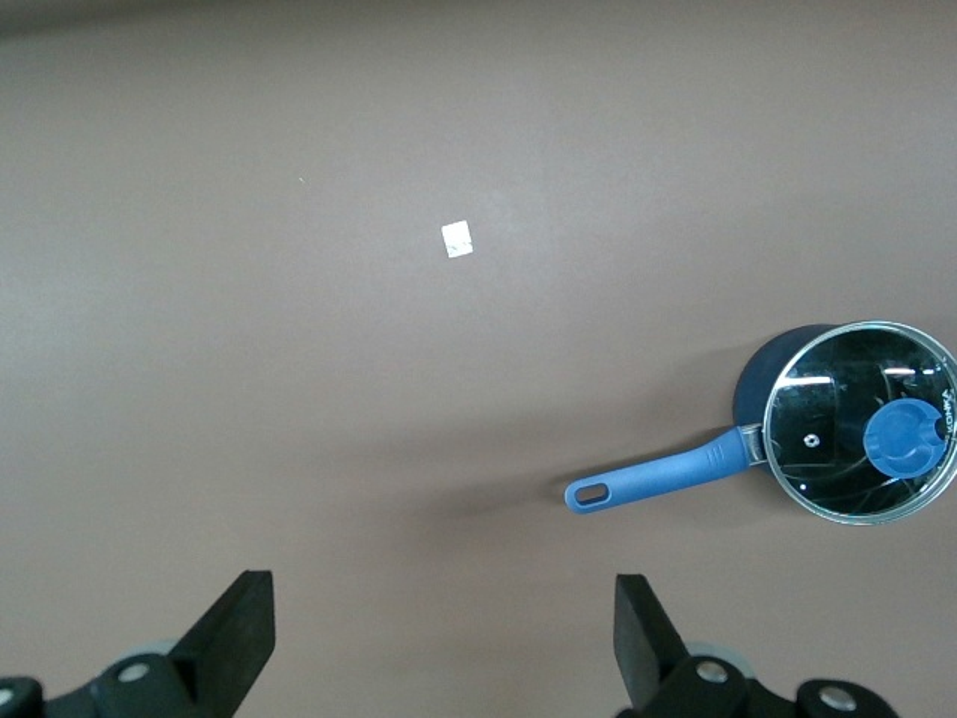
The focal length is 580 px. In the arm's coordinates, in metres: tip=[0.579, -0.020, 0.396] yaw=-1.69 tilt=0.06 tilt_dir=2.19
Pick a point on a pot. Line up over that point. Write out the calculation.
Pot: at (845, 407)
Going straight down, the gripper lands at: (490, 377)
Error right in the picture ≈ 0.295 m
Error up in the picture ≈ -0.016 m
Picture right, in the arm's axes = (cos(yaw), sin(yaw)) = (cos(-1.69), sin(-1.69)) = (-0.119, -0.993)
Picture up, in the arm's axes = (-sin(yaw), cos(yaw)) = (0.993, -0.119)
Move = error right × picture right + error up × picture up = 0.295 × (-0.119, -0.993) + (-0.016) × (0.993, -0.119) = (-0.051, -0.291) m
Target = tip + move = (0.579, -0.020) + (-0.051, -0.291) = (0.528, -0.311) m
Length of the move = √((-0.051)² + (-0.291)²) = 0.295 m
Lined up before moving (within 0.02 m)? 0.295 ≥ 0.02, so no
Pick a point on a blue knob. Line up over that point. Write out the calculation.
Blue knob: at (905, 448)
Going straight down, the gripper lands at: (490, 377)
Error right in the picture ≈ 0.316 m
Error up in the picture ≈ -0.039 m
Picture right, in the arm's axes = (cos(yaw), sin(yaw)) = (cos(-1.69), sin(-1.69)) = (-0.119, -0.993)
Picture up, in the arm's axes = (-sin(yaw), cos(yaw)) = (0.993, -0.119)
Move = error right × picture right + error up × picture up = 0.316 × (-0.119, -0.993) + (-0.039) × (0.993, -0.119) = (-0.076, -0.309) m
Target = tip + move = (0.579, -0.020) + (-0.076, -0.309) = (0.503, -0.329) m
Length of the move = √((-0.076)² + (-0.309)²) = 0.318 m
Lined up before moving (within 0.02 m)? 0.318 ≥ 0.02, so no
